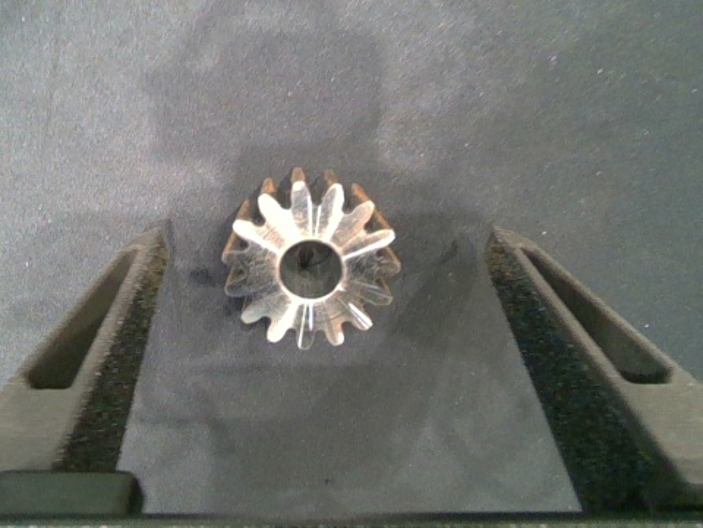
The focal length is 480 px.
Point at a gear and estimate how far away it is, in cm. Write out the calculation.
Position in the image: (309, 257)
Endpoints: (263, 317), (365, 193)
Size in the image = sqrt((365 - 263)^2 + (317 - 193)^2) = 161 px
Real size ≈ 3.8 cm
Distance = focal length * real size / size in the image = 480 * 3.8 / 161 = 11.3 cm
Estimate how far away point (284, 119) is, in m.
0.124
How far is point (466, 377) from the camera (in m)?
0.149
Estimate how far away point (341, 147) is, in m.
0.126
